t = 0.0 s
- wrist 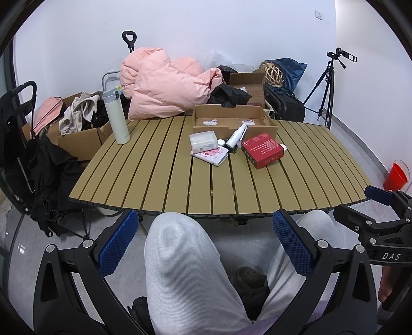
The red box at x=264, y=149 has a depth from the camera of 0.456 m.
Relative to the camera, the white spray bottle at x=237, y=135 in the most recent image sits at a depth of 0.505 m.
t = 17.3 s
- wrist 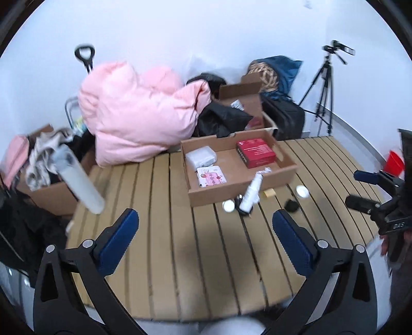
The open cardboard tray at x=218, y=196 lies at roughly 0.385 m from the camera.
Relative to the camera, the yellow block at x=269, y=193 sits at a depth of 0.405 m.
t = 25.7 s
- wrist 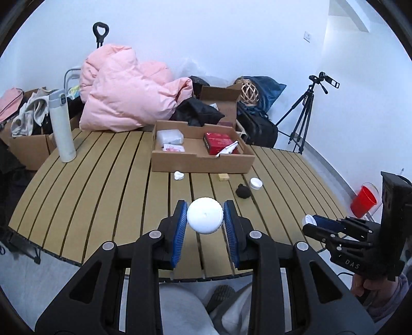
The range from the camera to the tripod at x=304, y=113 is 1.043 m.
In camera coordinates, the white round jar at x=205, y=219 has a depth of 0.109 m.
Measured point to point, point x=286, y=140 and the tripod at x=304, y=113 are 0.281 m apart.
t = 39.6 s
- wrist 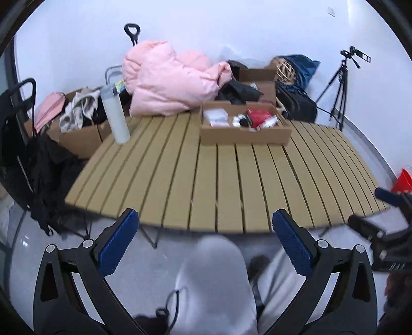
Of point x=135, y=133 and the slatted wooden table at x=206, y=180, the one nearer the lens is the slatted wooden table at x=206, y=180.
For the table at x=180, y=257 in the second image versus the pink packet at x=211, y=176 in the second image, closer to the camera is the table.
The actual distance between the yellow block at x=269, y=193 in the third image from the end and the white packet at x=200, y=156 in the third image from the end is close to 0.228 m.
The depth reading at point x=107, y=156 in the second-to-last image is 0.431 m.
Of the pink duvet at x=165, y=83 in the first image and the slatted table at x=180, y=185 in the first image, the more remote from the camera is the pink duvet.
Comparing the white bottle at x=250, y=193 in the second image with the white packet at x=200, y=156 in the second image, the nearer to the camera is the white bottle.
